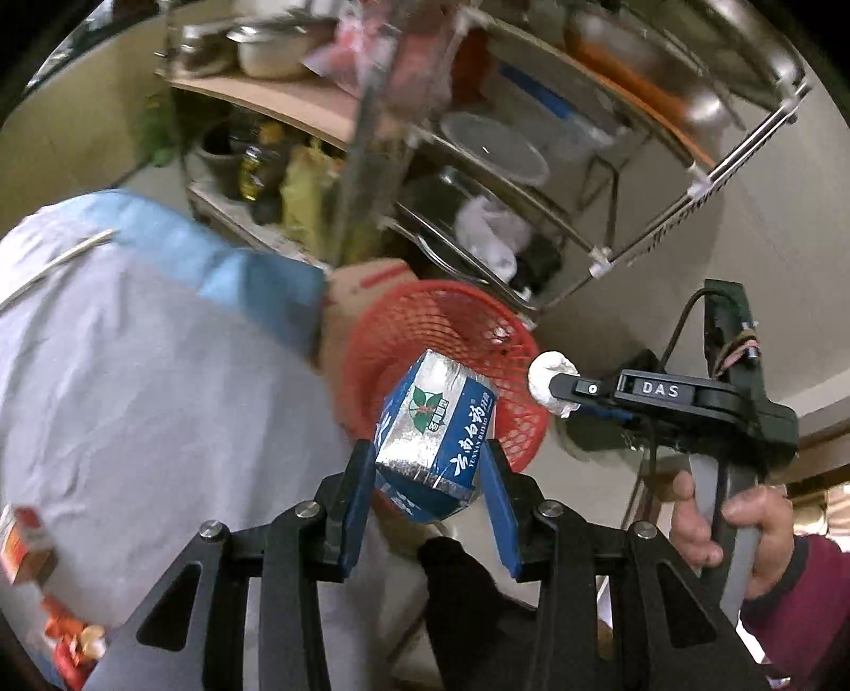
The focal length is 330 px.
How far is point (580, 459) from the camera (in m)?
1.059
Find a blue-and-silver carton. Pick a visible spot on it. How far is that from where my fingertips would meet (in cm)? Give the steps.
Where the fingertips would meet: pixel (423, 450), depth ~ 13.1 cm
Blue-and-silver carton: pixel (433, 434), depth ~ 12.0 cm
Ahead = object depth - fingertip depth = 12.0 - 13.1 = -1.1 cm
Right of the fingertips ~ 0.4 cm
Down from the fingertips ~ -0.9 cm
Distance = sqrt(ahead**2 + right**2 + down**2) = sqrt((-1.1)**2 + 0.4**2 + (-0.9)**2) = 1.5 cm
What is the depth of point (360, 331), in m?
0.321
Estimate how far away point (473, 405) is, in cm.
12.8
